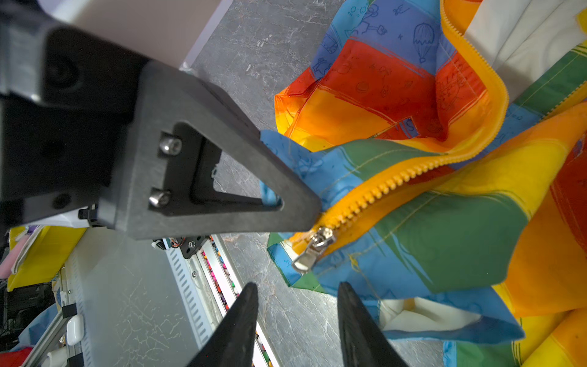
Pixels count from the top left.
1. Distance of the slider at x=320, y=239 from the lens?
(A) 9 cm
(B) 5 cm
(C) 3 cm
(A)
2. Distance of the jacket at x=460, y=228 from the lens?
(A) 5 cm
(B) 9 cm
(B)
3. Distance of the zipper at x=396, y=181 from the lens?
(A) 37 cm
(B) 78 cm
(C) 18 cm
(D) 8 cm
(D)
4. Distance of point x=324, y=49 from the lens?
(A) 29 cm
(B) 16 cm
(A)
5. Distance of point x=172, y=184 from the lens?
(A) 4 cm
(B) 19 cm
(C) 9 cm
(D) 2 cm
(C)
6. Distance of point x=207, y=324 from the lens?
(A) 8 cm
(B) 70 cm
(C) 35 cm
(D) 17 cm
(C)
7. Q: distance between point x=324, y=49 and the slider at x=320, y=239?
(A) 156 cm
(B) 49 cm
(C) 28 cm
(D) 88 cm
(C)
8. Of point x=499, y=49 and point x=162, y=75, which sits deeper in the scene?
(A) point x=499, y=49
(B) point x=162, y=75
(A)
